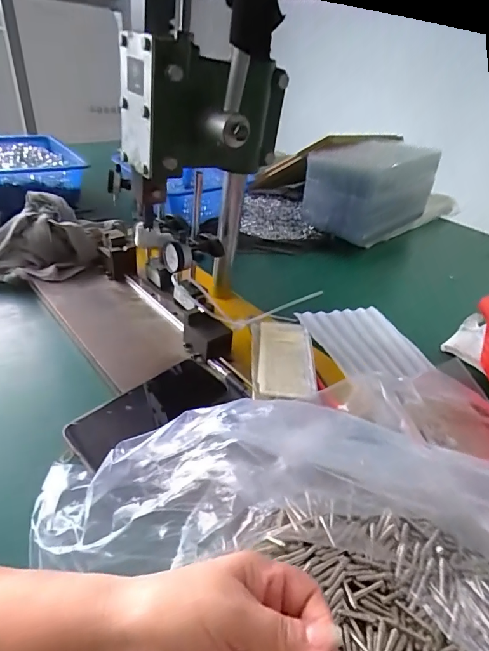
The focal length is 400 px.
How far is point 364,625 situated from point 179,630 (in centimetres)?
15.9

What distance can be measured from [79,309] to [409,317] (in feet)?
2.18

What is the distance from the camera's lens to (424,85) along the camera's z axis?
98.5 centimetres

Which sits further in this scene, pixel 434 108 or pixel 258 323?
pixel 434 108

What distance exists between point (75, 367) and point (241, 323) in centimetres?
21.6

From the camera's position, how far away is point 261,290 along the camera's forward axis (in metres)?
0.89

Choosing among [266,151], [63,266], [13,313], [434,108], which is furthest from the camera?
[434,108]

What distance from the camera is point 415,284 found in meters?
0.89

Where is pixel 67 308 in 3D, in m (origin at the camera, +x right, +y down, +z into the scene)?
(-0.259, -0.025, 0.588)

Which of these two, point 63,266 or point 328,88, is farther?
point 328,88

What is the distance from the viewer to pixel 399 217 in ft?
2.80

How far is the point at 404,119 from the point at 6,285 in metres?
1.01

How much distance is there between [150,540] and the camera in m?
0.34

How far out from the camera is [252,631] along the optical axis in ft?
0.69

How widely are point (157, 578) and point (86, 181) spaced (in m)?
0.88

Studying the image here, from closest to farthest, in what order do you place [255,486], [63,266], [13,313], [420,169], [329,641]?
[329,641] < [255,486] < [13,313] < [63,266] < [420,169]

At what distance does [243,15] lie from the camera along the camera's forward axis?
33.8 cm

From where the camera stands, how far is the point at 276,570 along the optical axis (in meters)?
0.25

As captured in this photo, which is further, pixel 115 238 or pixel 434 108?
pixel 434 108

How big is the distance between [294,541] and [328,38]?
31.39 inches

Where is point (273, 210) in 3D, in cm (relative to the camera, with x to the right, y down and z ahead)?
(6.7, -26.8, 93.2)

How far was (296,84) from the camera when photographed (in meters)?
0.76

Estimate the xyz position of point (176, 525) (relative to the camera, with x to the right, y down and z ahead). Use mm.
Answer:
(-58, 169, 339)
